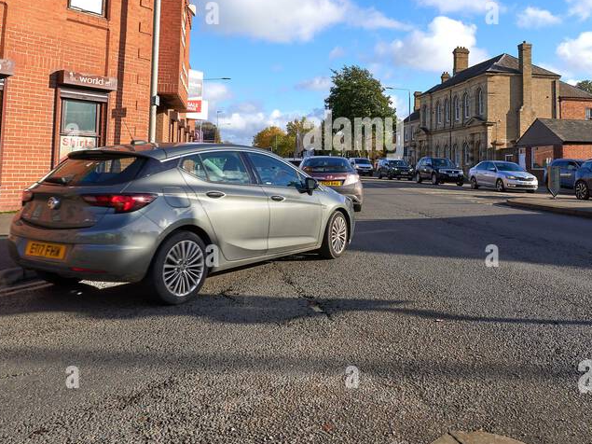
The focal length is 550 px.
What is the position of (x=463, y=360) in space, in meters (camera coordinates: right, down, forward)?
(1.18, 0.95, 3.82)

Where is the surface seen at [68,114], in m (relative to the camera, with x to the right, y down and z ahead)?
(-5.25, -2.57, 13.41)

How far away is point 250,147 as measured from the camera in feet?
22.5

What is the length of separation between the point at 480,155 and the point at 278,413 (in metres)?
53.4

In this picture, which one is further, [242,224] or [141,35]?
[141,35]

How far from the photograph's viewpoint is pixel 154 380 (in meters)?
3.71

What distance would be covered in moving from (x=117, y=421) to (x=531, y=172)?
44594 mm

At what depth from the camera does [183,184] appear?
562 centimetres

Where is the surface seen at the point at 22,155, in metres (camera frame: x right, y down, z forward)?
(-5.83, -1.49, 12.57)

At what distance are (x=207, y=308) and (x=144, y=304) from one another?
64cm

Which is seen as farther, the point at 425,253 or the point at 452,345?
the point at 425,253

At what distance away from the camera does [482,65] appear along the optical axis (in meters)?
56.2

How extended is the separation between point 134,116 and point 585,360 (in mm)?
13086

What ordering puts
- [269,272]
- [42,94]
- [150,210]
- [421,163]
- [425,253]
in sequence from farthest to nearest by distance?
1. [421,163]
2. [42,94]
3. [425,253]
4. [269,272]
5. [150,210]

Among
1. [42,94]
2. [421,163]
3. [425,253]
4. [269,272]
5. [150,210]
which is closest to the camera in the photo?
[150,210]

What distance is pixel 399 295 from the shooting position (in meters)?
5.65

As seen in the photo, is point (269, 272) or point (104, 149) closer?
point (104, 149)

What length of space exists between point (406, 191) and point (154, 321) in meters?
21.3

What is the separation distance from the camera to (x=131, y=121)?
574 inches

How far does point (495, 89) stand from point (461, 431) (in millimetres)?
53409

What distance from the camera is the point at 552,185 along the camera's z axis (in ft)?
76.8

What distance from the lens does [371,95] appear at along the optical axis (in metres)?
64.9

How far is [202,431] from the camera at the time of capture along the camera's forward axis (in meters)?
2.99
